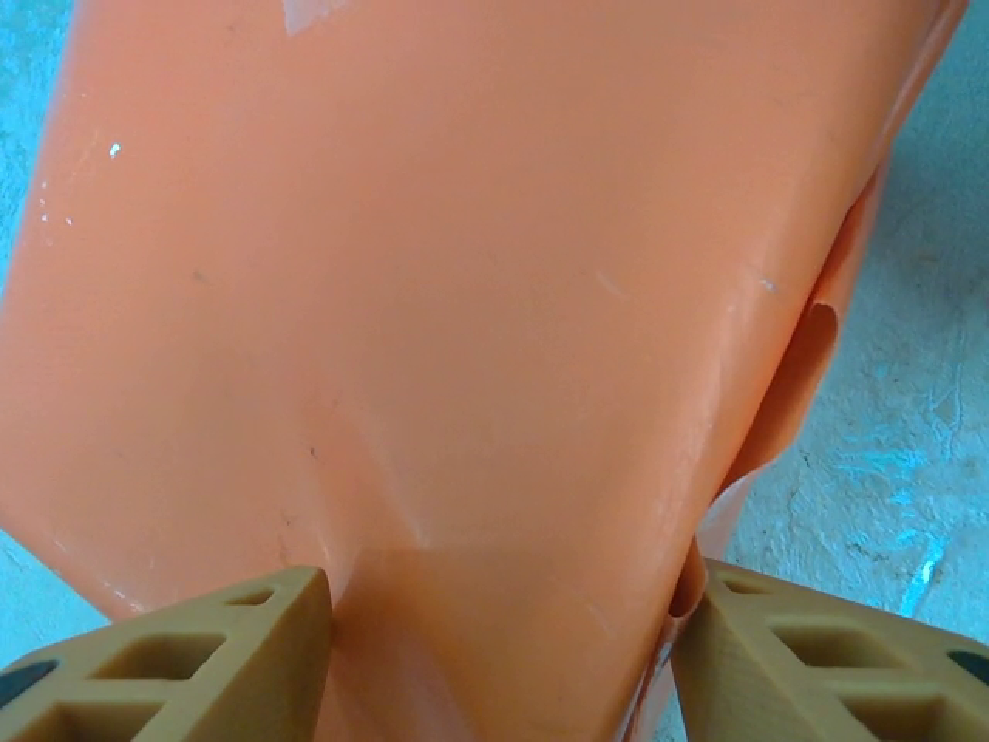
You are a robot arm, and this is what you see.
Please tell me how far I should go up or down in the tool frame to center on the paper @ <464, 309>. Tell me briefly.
Move the gripper 1.6 in up.
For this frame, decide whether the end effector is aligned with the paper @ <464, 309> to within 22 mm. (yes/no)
no
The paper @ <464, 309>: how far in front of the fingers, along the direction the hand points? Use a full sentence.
Projected onto the approach axis, the distance from the fingertips to the paper @ <464, 309> comes to 0.5 in.
